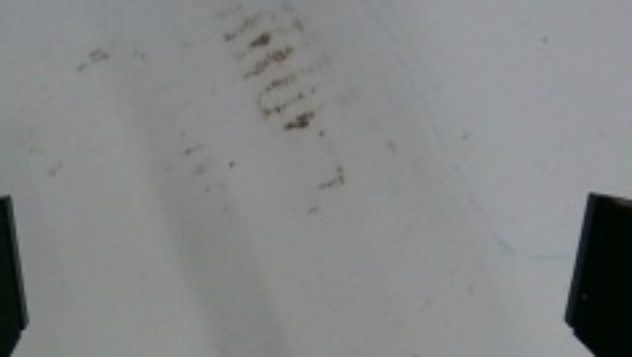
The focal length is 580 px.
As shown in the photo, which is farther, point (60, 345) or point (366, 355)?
point (366, 355)

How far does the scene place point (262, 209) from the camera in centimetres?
27.6

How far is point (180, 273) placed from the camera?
0.262 m

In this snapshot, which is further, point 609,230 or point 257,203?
point 257,203

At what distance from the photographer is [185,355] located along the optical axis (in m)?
0.257

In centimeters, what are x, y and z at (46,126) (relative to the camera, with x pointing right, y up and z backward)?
(-12.7, 2.5, -25.9)

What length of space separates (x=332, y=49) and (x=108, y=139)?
0.395 feet

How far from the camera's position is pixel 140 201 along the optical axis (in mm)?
263

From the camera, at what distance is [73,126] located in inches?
10.31

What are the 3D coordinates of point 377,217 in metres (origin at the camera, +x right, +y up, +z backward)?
(0.028, -0.019, -0.289)

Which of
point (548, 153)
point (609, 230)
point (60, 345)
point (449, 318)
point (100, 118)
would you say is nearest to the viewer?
point (609, 230)

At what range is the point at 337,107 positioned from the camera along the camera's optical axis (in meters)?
0.293

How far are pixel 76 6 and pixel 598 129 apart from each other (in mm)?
274

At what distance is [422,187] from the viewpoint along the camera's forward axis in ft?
0.973

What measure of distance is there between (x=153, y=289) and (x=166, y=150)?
0.065m

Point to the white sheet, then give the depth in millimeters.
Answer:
(228, 262), 268 millimeters

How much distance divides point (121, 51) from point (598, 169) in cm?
24.9

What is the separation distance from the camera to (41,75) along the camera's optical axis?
0.859ft
